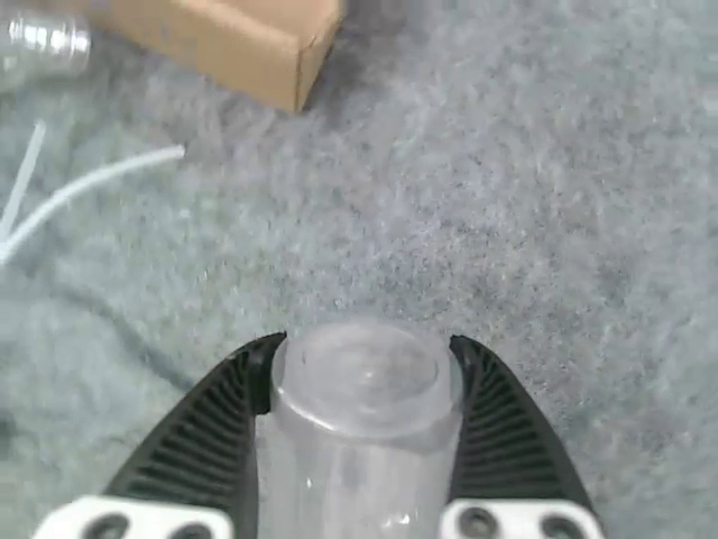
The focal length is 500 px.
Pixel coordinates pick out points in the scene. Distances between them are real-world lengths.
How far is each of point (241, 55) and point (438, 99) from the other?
0.078m

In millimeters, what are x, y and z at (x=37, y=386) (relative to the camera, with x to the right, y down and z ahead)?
(-114, 40, 173)

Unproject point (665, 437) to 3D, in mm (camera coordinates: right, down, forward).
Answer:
(120, 68, 206)

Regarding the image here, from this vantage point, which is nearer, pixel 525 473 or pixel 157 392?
pixel 525 473

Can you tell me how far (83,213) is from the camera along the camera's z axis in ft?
0.584

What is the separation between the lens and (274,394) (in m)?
0.117

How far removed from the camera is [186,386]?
18.1cm

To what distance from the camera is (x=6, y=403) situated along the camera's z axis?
0.562 feet

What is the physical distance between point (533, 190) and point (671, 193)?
0.058 metres

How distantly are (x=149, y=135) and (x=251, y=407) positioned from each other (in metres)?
0.120

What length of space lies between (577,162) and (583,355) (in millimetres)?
78

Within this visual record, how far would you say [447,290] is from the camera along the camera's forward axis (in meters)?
0.198

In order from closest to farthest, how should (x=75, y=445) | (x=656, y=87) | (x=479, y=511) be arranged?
(x=479, y=511) → (x=75, y=445) → (x=656, y=87)

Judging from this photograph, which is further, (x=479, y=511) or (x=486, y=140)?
(x=486, y=140)

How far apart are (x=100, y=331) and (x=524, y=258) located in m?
0.160

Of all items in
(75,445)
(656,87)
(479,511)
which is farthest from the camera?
(656,87)

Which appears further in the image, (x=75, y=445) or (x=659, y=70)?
(x=659, y=70)

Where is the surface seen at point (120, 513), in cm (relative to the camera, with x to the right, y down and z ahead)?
(-3.7, 3.6, 7.5)

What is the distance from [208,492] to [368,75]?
0.528 feet

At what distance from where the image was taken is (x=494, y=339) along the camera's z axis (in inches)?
7.86

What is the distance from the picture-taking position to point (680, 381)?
207 millimetres

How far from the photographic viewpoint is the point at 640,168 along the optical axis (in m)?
0.208

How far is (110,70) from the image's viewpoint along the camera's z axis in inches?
7.13
